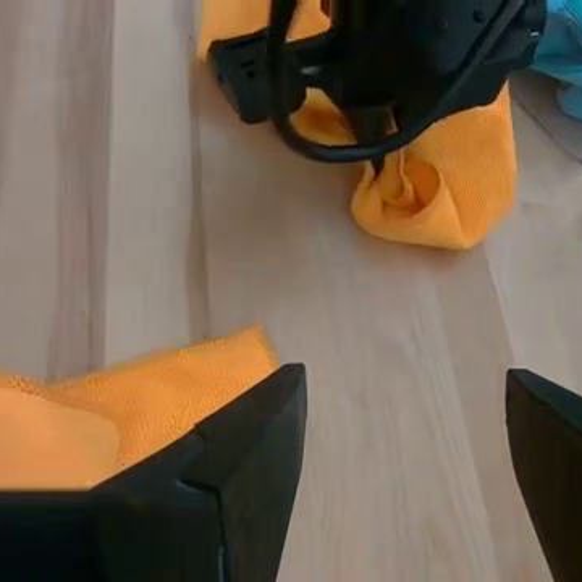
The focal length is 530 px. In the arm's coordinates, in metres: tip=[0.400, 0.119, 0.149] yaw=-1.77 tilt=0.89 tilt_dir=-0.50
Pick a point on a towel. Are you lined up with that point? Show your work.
Towel: at (438, 196)
Where the gripper would land if lowered straight down: (267, 480)
Gap right in the image ≈ 0.077 m
Gap up in the image ≈ 0.152 m
Image right, in the arm's axes = (cos(yaw), sin(yaw)) = (cos(-1.77), sin(-1.77)) = (-0.198, -0.980)
Image up, in the arm's axes = (-sin(yaw), cos(yaw)) = (0.980, -0.198)
Move = gap right × image right + gap up × image up = 0.077 × (-0.198, -0.980) + 0.152 × (0.980, -0.198) = (0.134, -0.106) m
Target = tip + move = (0.400, 0.119) + (0.134, -0.106) = (0.534, 0.013) m
Length of the move = √(0.134² + (-0.106)²) = 0.171 m
Lined up (within 0.02 m)? 0.171 ≥ 0.02, so no
